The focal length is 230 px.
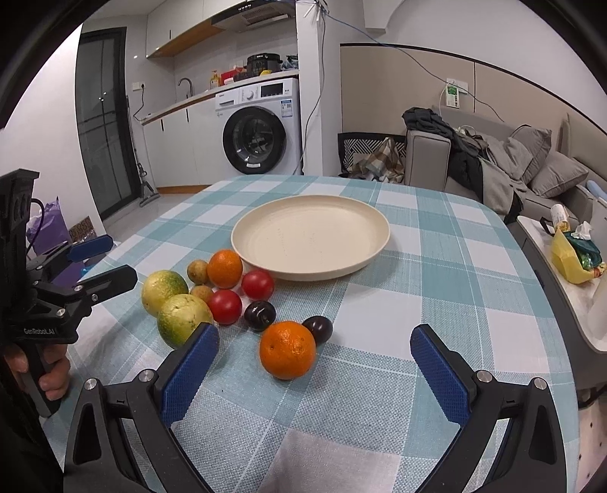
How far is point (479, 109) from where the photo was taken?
1.11 m

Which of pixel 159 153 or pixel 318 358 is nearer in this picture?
pixel 318 358

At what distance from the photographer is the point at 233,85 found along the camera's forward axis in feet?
3.77

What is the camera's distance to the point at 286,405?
13.7cm

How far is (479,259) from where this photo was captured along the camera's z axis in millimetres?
252

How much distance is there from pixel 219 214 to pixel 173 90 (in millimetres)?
2594

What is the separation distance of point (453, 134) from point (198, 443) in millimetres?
1277

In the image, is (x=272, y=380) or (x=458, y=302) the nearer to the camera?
(x=272, y=380)

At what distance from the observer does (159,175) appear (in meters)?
1.87

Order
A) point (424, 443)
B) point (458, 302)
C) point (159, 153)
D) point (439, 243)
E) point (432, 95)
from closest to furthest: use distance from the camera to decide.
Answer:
point (424, 443)
point (458, 302)
point (439, 243)
point (432, 95)
point (159, 153)

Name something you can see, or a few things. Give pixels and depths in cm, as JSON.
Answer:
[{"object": "checked tablecloth", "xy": [436, 296], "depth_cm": 21.0}, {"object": "cream plate", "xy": [311, 237], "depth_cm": 30.3}]

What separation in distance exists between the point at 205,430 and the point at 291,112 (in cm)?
143.7

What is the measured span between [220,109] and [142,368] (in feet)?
5.37

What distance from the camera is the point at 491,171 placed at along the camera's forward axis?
0.82 metres

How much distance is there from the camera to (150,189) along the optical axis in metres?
1.90

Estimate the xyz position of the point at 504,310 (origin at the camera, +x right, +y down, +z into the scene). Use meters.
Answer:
(0.204, 0.051, 0.182)

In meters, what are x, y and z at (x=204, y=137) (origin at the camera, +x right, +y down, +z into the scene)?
(-0.853, -0.973, 1.475)

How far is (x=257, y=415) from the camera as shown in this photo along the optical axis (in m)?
0.13
